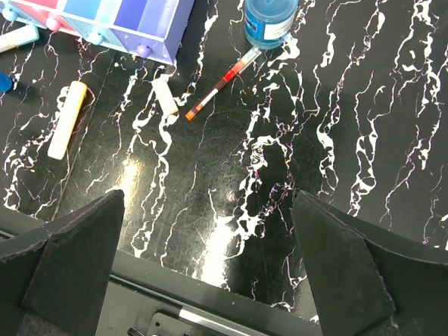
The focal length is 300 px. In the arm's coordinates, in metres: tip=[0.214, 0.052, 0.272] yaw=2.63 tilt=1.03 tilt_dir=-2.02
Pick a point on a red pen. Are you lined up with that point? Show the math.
Red pen: pixel (229, 75)
Where the gripper would land, going straight down: (229, 201)
Offset right in the picture ~ 0.006 m
Offset up in the picture ~ 0.178 m
Picture right, in the arm's axes = (cos(yaw), sin(yaw)) = (cos(2.63), sin(2.63)) = (-0.872, 0.490)
Picture up, in the arm's axes = (-sin(yaw), cos(yaw)) = (-0.490, -0.872)
Move = offset right * picture right + offset up * picture up = 0.006 * (-0.872, 0.490) + 0.178 * (-0.490, -0.872) = (-0.092, -0.152) m
Goal = tip + move = (0.214, 0.052) + (-0.092, -0.152) = (0.122, -0.100) m
Distance to move = sqrt((-0.092)**2 + (-0.152)**2) = 0.178 m
Lined up (within 0.02 m)? 0.178 >= 0.02, so no
